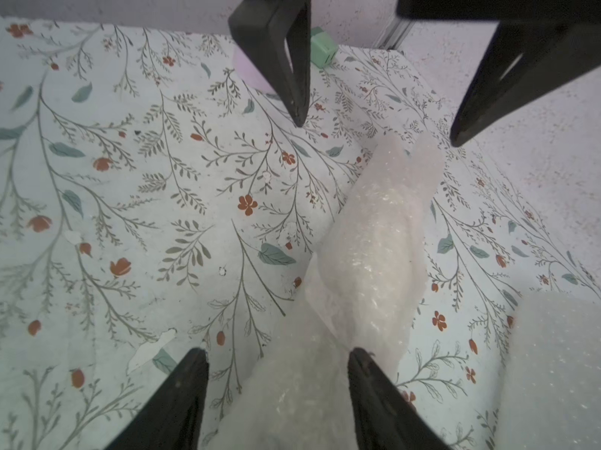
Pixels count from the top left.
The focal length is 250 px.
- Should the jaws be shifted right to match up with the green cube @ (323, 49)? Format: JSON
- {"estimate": true}
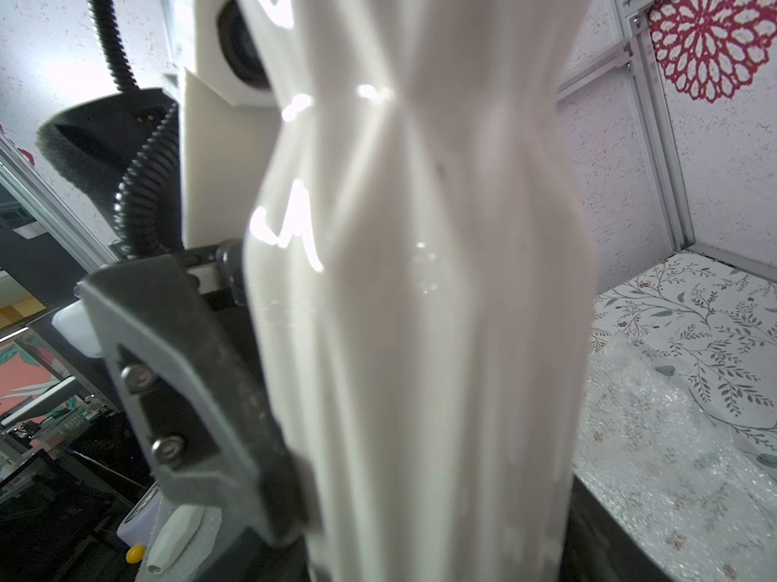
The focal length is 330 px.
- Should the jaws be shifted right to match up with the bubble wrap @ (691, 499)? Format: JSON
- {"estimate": true}
